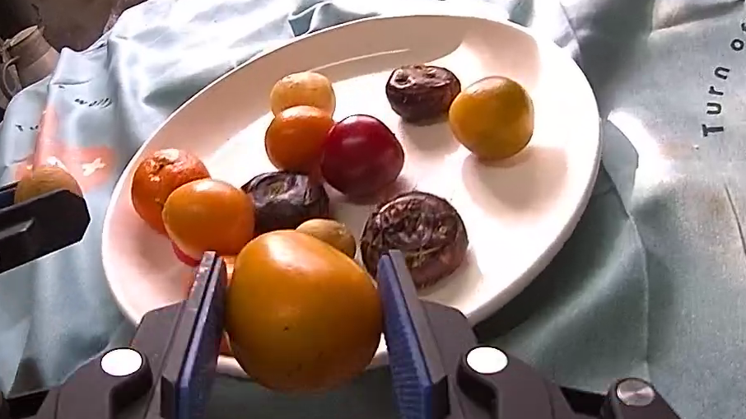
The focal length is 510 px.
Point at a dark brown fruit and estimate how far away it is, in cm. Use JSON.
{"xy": [416, 223], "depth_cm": 19.0}
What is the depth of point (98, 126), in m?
0.394
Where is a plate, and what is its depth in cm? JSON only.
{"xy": [520, 208], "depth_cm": 19.8}
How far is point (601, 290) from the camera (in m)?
0.141
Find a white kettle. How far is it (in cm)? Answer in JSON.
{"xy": [22, 59], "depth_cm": 97.2}
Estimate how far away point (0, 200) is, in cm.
16.4
